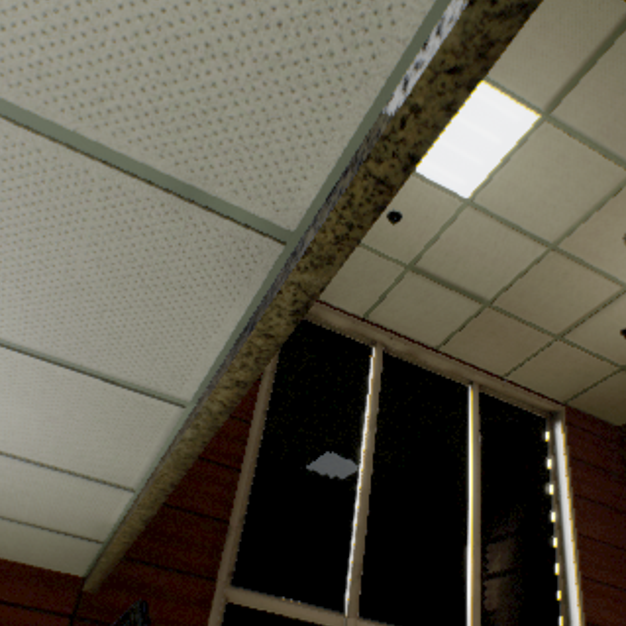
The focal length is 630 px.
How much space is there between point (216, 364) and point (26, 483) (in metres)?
1.72

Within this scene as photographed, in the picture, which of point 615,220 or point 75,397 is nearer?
point 75,397

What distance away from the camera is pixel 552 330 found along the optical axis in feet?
22.9

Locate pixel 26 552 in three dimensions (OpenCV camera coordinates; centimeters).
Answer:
(-195, 166, 423)

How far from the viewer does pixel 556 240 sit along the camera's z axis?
602 cm

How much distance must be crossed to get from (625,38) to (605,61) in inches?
7.4

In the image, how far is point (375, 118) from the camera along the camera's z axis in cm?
139

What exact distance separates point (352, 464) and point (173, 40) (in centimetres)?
550

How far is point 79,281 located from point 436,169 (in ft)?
14.1

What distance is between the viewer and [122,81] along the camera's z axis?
55.2 inches

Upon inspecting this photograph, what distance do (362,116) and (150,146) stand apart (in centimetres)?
49

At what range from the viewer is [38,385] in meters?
2.43

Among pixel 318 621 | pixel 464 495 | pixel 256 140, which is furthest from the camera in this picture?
pixel 464 495

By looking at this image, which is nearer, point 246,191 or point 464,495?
point 246,191

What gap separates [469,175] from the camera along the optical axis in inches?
222

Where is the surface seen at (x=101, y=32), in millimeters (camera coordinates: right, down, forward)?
(-407, -532, 1331)

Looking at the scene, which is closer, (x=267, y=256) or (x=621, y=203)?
(x=267, y=256)

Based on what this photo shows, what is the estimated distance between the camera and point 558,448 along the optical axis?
762 cm

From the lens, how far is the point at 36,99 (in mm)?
1470

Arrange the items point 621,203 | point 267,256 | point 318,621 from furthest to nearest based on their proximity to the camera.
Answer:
point 621,203 > point 318,621 > point 267,256

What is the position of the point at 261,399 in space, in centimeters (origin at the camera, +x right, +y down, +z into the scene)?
(-48, 88, 610)

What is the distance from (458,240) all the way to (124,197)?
16.3 ft

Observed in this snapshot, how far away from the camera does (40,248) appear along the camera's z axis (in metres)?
1.84
